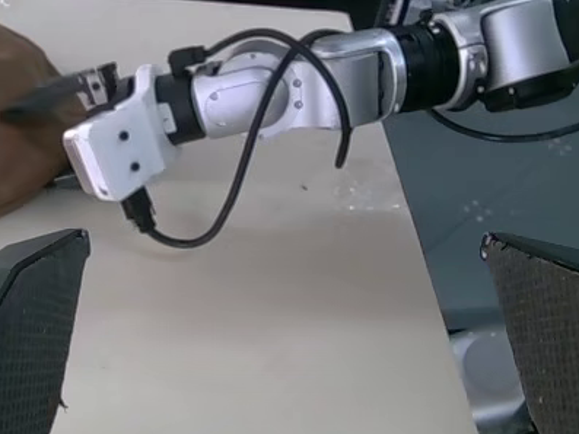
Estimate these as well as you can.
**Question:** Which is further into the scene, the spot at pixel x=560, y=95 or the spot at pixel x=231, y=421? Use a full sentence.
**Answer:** When the spot at pixel x=560, y=95 and the spot at pixel x=231, y=421 are compared by camera distance, the farther is the spot at pixel x=560, y=95.

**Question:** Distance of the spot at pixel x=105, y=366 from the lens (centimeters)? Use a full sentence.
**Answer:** In this image, the depth of the spot at pixel x=105, y=366 is roughly 32.6 centimetres.

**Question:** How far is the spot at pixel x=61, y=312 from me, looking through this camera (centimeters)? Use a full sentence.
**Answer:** The z-distance from the camera to the spot at pixel x=61, y=312 is 8.6 centimetres.

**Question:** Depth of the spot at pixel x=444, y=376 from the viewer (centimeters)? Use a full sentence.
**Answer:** Relative to the camera, the spot at pixel x=444, y=376 sits at a depth of 36.7 centimetres.

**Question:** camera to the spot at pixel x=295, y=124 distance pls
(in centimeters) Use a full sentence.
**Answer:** Judging by eye, the spot at pixel x=295, y=124 is 36.4 centimetres from the camera.

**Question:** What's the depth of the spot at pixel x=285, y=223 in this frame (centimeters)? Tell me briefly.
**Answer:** The depth of the spot at pixel x=285, y=223 is 42.7 centimetres.

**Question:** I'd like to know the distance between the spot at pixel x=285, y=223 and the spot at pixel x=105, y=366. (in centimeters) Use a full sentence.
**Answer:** The Euclidean distance from the spot at pixel x=285, y=223 to the spot at pixel x=105, y=366 measures 16.5 centimetres.

